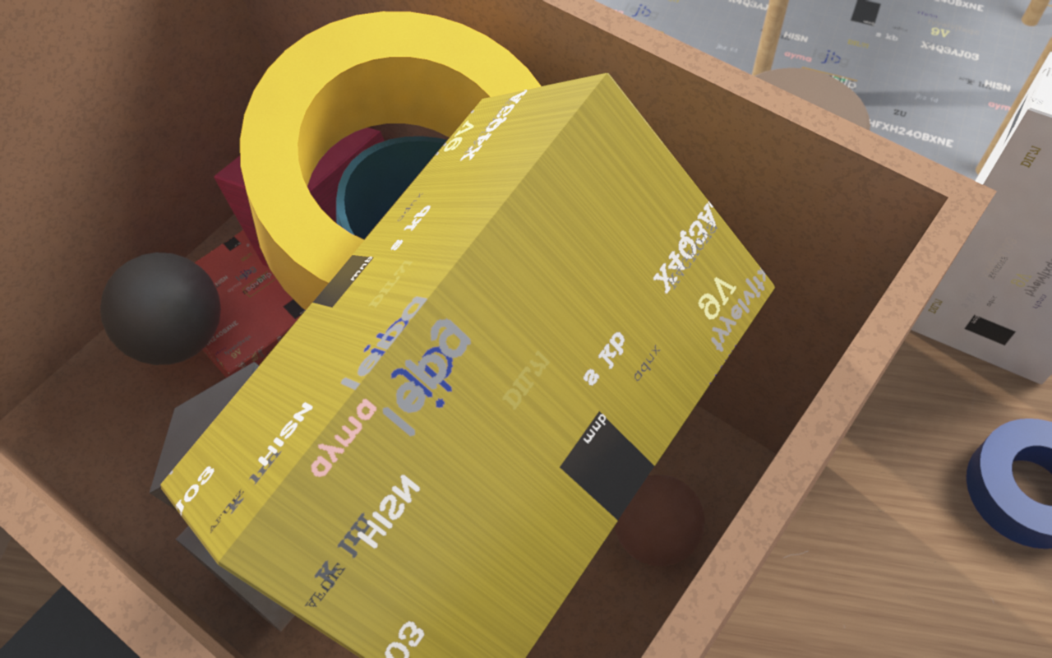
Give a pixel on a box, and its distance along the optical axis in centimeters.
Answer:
(477, 384), 24.3 centimeters

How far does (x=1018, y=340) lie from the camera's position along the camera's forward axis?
489 millimetres

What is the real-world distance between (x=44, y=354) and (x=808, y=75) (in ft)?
1.374

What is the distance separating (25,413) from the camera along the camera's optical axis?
0.512 metres

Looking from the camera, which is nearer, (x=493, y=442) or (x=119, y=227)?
(x=493, y=442)

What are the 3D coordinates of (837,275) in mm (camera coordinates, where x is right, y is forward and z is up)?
(119, 358, 20)

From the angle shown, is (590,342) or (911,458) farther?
(911,458)

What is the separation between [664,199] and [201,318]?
281mm

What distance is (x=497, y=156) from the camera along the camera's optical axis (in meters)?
0.266

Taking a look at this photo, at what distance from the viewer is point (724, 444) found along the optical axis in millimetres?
491

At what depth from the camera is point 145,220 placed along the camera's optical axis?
52.1cm

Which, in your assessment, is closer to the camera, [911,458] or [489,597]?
[489,597]

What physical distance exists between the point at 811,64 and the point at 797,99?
141.5 cm

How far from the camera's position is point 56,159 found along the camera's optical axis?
452 mm

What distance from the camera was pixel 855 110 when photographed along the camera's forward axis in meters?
0.417

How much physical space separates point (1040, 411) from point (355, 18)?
401mm

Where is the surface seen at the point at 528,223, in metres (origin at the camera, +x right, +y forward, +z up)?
(0.001, 0.245, 0.027)

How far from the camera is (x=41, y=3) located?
40.5 centimetres
